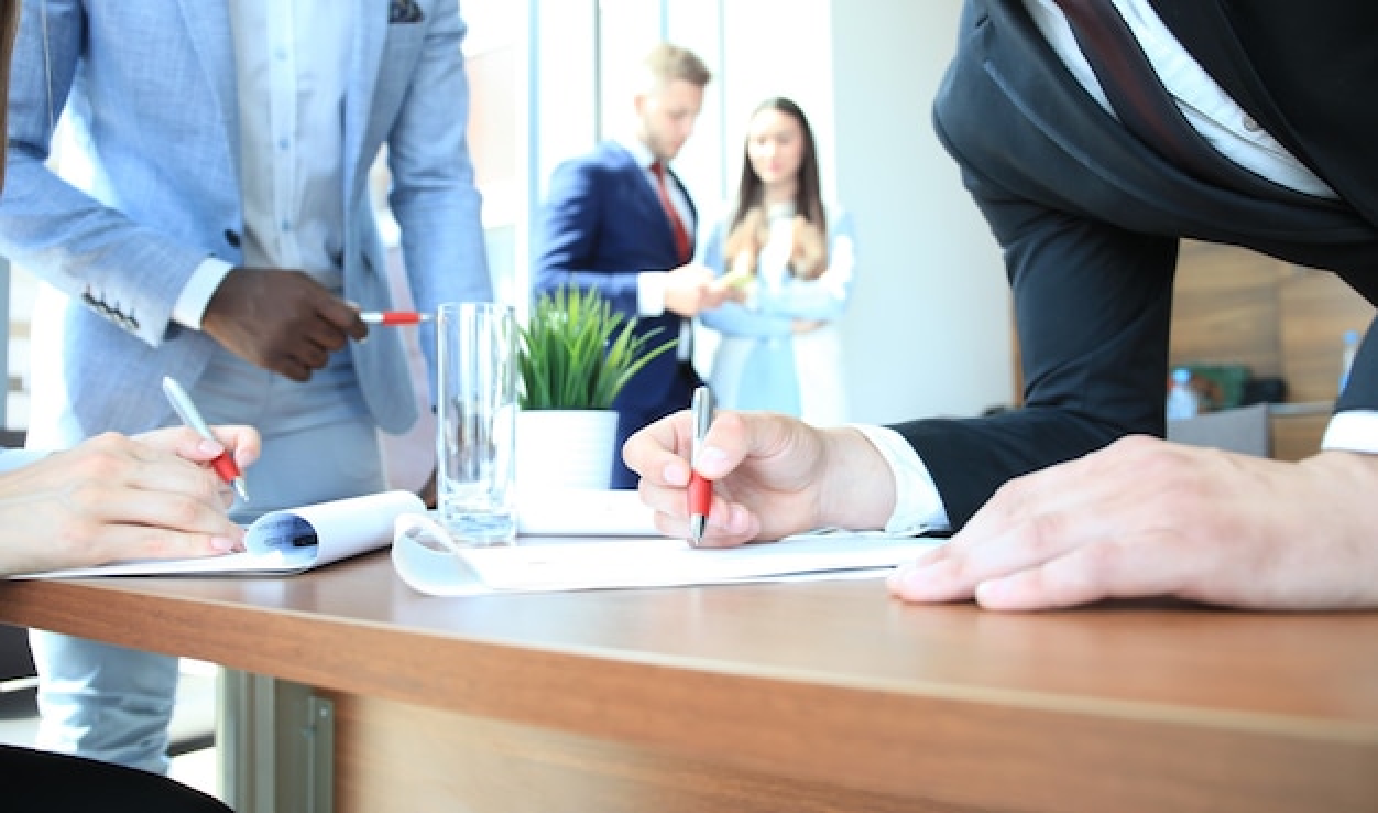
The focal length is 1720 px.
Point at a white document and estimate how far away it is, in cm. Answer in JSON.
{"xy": [635, 560], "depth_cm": 102.7}
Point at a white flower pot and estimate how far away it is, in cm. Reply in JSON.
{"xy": [564, 450], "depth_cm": 149.1}
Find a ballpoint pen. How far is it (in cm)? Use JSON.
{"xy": [696, 479], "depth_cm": 106.6}
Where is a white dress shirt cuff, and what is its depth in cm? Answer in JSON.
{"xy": [908, 485], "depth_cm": 117.1}
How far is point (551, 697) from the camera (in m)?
0.762
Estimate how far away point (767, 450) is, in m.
1.096
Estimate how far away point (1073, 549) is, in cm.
85.8
